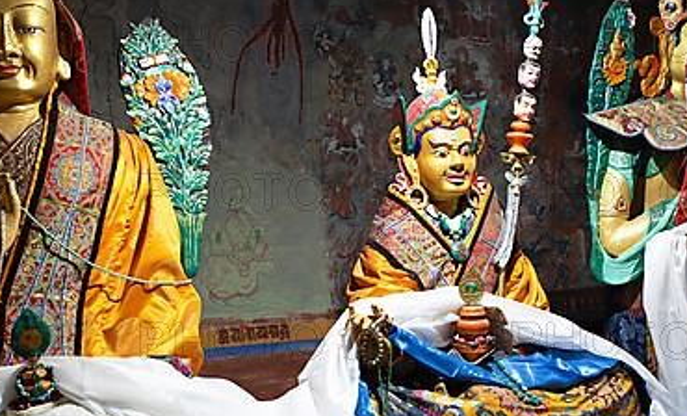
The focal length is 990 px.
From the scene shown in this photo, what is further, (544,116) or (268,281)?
(544,116)

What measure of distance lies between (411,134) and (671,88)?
3.53ft

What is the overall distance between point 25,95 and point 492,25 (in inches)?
92.7

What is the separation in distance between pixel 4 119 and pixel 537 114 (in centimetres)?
259

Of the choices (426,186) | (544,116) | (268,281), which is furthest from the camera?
(544,116)

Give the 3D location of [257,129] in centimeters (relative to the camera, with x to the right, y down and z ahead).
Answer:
(-33, -30, 378)

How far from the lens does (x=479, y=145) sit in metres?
3.19

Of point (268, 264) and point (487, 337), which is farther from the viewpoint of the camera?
point (268, 264)

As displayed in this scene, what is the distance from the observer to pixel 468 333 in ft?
9.40

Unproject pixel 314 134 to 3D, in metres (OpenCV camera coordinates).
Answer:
(-0.11, -0.29, 3.89)

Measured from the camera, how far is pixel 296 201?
384 centimetres

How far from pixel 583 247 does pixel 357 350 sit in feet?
6.75

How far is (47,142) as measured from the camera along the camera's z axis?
8.35 feet

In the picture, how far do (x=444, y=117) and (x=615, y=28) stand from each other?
792 mm

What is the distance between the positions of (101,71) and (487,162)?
1684 mm

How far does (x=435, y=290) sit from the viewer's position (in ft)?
9.63

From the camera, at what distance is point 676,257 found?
10.6ft

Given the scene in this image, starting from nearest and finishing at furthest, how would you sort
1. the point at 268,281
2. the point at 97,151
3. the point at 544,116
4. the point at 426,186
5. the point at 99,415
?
the point at 99,415 → the point at 97,151 → the point at 426,186 → the point at 268,281 → the point at 544,116

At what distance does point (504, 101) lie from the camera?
4.33 metres

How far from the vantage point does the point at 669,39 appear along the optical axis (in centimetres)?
356

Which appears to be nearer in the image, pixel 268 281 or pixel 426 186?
pixel 426 186

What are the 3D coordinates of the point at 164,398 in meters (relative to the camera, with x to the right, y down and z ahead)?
(-0.41, 0.44, 2.27)

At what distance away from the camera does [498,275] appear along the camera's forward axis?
3125 millimetres
